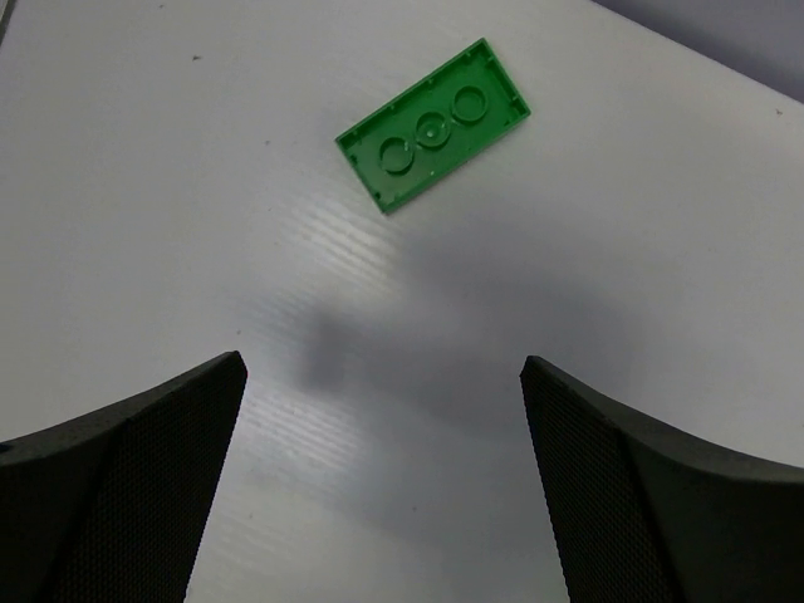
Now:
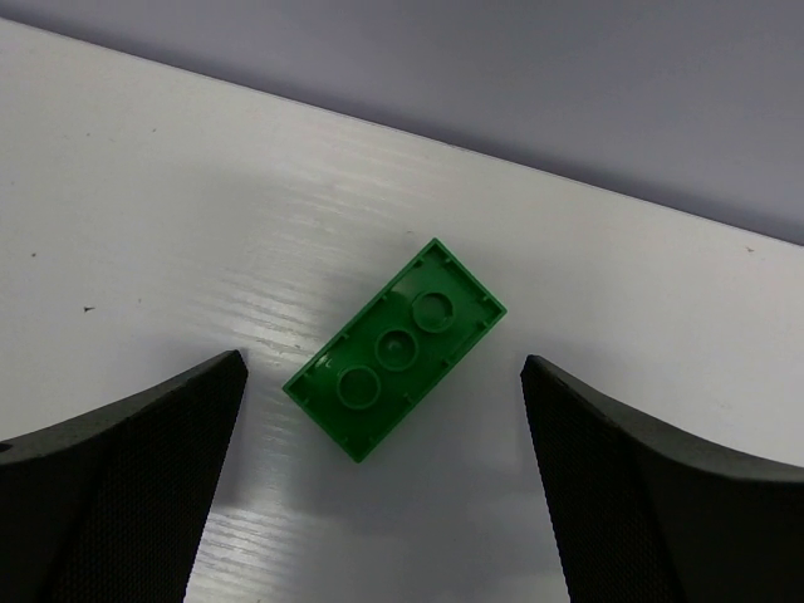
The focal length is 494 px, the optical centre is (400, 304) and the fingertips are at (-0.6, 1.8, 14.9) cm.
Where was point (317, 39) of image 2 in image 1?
out of view
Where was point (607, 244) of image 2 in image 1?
[639, 79]
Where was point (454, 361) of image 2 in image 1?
[479, 149]
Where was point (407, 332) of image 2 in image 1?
[443, 116]
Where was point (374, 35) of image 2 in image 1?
out of view
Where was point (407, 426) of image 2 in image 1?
[428, 199]
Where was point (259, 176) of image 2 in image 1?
out of view
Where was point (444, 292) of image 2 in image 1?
[480, 87]
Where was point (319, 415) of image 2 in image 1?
[359, 168]
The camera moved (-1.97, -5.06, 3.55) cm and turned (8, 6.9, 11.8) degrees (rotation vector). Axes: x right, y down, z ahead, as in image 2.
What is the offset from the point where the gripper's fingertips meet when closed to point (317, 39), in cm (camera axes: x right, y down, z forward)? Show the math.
Same point in image 1: out of view, so can't triangulate
Estimated depth ≈ 14.8 cm
Right of the camera = (x − centre x) × depth ÷ focal length = (317 − 400) × 14.8 ÷ 494 = -2.5 cm
Down from the camera = (y − centre y) × depth ÷ focal length = (39 − 304) × 14.8 ÷ 494 = -7.9 cm
Offset = (right, down, depth) − fingertips = (-2.5, -7.9, 14.8) − (-0.6, 1.8, 14.9) = (-1.9, -9.7, -0.1) cm
Between the fingers? no
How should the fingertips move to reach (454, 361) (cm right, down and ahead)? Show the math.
Same point in image 1: (479, 149)
Lens distortion: small
With the camera's turn undone = (479, 149) rotated by (-8, -6.9, -11.8) degrees = (393, 216)
Disparity in y = 216 − 361 = -145 px
Pixels from centre = 216 − 304 = -88 px
Depth = (focal length × move down − pixels from centre × move ahead) ÷ disparity = (494 × (-5.06) − (-88) × 3.55) ÷ (-145) = (-2499.64 − (-312.4)) ÷ (-145) = -2187.24 ÷ (-145) = 15.1 cm
Right of the camera = (x − centre x) × depth ÷ focal length = (454 − 400) × 15.1 ÷ 494 = 1.7 cm
Down from the camera = (y − centre y) × depth ÷ focal length = (361 − 304) × 15.1 ÷ 494 = 1.7 cm
Offset = (right, down, depth) − fingertips = (1.7, 1.7, 15.1) − (-0.6, 1.8, 14.9) = (2.3, -0.1, 0.2) cm
Between the fingers? maybe
